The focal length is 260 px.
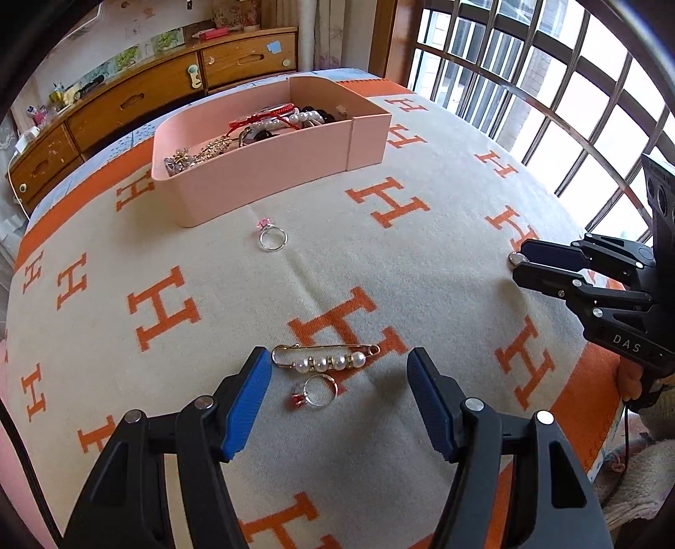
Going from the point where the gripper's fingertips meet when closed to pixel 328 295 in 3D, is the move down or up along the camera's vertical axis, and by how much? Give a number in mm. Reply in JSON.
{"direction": "up", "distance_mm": 30}

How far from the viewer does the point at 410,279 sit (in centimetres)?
15.2

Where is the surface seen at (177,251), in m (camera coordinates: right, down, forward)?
(-0.108, -0.024, 0.153)

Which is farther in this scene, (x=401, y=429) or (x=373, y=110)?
(x=373, y=110)

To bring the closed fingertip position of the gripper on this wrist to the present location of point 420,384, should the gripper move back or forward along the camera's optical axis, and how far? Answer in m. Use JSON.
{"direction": "back", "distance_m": 0.034}

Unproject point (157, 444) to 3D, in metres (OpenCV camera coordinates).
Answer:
(-0.058, 0.052, 0.058)

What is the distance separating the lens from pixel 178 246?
15.5 cm

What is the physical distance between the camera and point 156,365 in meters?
0.116

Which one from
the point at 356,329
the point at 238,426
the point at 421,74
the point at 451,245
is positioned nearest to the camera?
the point at 238,426

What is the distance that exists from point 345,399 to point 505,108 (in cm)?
73.4

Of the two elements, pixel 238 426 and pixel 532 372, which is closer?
pixel 238 426

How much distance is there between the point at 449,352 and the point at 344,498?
0.310 feet

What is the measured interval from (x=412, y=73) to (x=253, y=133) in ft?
2.617

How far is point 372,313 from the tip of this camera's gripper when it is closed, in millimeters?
30

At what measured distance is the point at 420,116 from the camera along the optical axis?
10.62 inches

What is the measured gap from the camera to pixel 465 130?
0.267 metres

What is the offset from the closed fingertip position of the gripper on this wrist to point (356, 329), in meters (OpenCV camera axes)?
(0.011, -0.012, 0.005)

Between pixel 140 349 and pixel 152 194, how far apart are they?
0.473 feet

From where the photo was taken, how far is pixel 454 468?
100 millimetres

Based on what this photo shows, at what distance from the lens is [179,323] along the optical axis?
13.0 cm

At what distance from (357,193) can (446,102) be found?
4.199 feet

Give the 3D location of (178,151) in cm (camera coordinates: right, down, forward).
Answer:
(-14.1, -12.0, 17.7)

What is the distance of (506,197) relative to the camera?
0.204 metres

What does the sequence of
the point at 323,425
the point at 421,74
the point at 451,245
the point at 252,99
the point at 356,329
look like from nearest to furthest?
1. the point at 323,425
2. the point at 356,329
3. the point at 451,245
4. the point at 252,99
5. the point at 421,74

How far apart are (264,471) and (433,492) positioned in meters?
0.085

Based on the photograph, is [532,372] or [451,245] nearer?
[532,372]

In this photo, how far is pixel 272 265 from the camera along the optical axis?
0.151 meters
